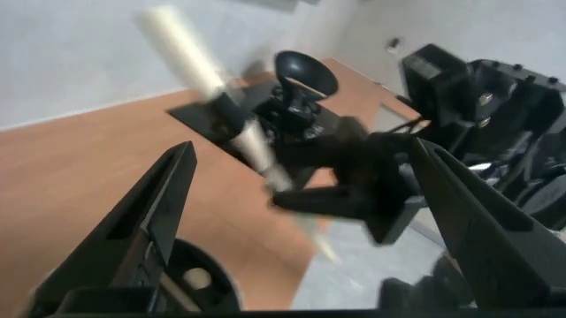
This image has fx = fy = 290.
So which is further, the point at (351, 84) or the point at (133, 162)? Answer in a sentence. It's the point at (351, 84).
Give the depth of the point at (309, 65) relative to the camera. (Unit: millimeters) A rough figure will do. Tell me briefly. Depth: 1212mm.
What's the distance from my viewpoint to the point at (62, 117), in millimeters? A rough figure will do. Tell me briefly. Somewhere near 621mm.
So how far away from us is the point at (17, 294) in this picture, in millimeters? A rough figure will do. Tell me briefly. Somewhere near 337mm.
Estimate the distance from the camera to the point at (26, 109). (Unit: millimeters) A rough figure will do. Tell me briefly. Roughly 556mm.
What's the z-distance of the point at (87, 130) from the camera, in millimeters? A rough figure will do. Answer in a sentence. It's roughly 623mm from the lens.
